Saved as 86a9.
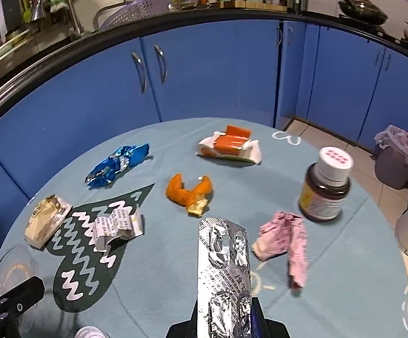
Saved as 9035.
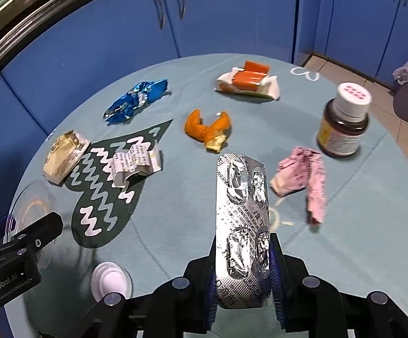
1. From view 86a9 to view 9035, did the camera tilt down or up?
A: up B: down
B
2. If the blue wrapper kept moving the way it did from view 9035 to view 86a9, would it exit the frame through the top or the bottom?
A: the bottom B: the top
A
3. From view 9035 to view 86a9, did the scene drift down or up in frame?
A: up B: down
B
